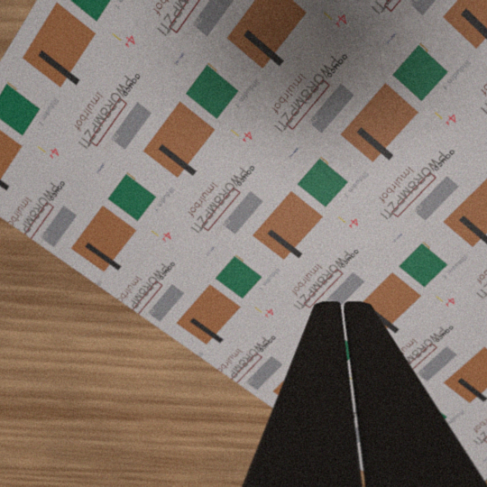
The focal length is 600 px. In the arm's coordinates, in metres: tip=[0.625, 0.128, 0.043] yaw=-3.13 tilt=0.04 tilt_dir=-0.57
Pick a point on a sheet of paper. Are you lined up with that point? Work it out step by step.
Sheet of paper: pixel (329, 186)
Where the gripper would land: (334, 171)
Error right in the picture ≈ -0.001 m
Error up in the picture ≈ -0.007 m
Picture right, in the arm's axes = (cos(yaw), sin(yaw)) = (cos(-3.13), sin(-3.13)) = (-1.000, -0.012)
Picture up, in the arm's axes = (-sin(yaw), cos(yaw)) = (0.012, -1.000)
Move = error right * picture right + error up * picture up = -0.001 * (-1.000, -0.012) + (-0.007) * (0.012, -1.000) = (0.001, 0.007) m
New position = tip + move = (0.625, 0.128) + (0.001, 0.007) = (0.626, 0.135) m
Length of the move = sqrt(0.001^2 + 0.007^2) = 0.007 m
Lined up (within 0.02 m)? 0.007 < 0.02, so yes
